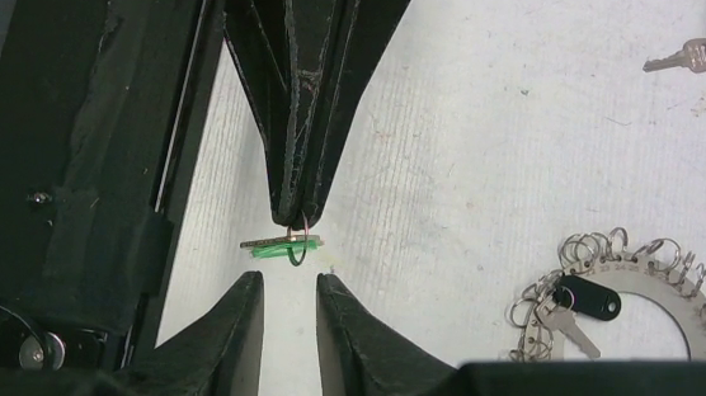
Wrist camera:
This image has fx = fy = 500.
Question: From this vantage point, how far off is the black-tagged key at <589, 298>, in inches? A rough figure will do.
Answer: around 13 inches

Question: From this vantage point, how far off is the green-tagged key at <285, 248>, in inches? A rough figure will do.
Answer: around 6 inches

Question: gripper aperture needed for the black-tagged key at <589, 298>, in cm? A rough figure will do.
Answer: around 2 centimeters

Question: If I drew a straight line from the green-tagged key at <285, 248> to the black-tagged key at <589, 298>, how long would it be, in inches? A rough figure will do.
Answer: around 10 inches

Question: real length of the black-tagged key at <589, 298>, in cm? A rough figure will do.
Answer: around 5 centimeters

